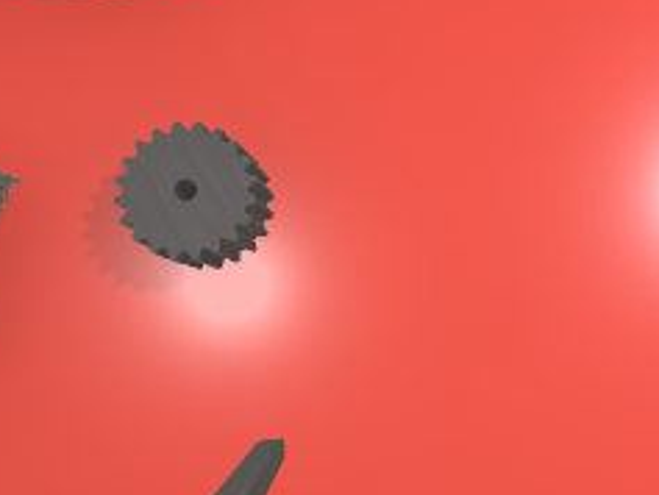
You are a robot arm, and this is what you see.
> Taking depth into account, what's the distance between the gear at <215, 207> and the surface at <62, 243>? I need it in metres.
I get 0.061 m.
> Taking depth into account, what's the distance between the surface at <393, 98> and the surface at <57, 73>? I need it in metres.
I get 0.112 m.
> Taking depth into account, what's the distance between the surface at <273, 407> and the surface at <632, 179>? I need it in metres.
I get 0.141 m.
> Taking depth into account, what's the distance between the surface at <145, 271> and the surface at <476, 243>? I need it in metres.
I get 0.109 m.
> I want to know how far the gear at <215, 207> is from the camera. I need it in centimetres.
Roughly 23.9 cm from the viewpoint.
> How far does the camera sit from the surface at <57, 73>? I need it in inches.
It's roughly 11.0 in from the lens.
